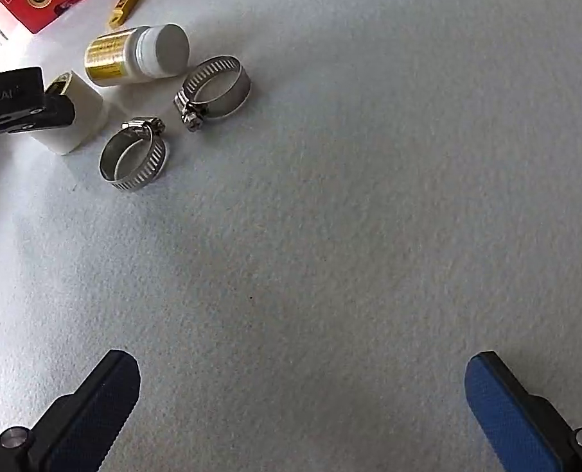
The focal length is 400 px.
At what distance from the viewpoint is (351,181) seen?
0.149 metres

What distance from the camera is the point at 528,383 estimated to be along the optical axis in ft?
0.333

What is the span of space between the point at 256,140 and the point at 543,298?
0.132m

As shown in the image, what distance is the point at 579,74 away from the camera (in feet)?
0.438

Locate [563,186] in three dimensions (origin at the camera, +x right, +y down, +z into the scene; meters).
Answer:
(0.100, -0.019, 0.120)

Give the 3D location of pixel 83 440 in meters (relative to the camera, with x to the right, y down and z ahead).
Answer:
(-0.048, 0.047, 0.073)

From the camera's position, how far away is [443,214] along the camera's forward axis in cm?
13.2

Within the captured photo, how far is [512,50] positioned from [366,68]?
72mm

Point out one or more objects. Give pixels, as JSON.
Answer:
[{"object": "clamps", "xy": [133, 154]}]

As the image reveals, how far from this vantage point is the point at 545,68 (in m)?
0.140

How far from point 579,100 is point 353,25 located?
0.118 meters

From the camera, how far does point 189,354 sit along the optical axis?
5.62 inches

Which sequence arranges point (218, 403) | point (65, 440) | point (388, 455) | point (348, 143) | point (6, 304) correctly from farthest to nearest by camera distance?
1. point (6, 304)
2. point (348, 143)
3. point (218, 403)
4. point (388, 455)
5. point (65, 440)

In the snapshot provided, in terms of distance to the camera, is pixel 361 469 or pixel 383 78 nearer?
pixel 361 469

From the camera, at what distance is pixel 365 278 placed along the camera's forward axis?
0.133 m

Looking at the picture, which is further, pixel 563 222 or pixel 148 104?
pixel 148 104

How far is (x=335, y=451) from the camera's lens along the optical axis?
0.113m
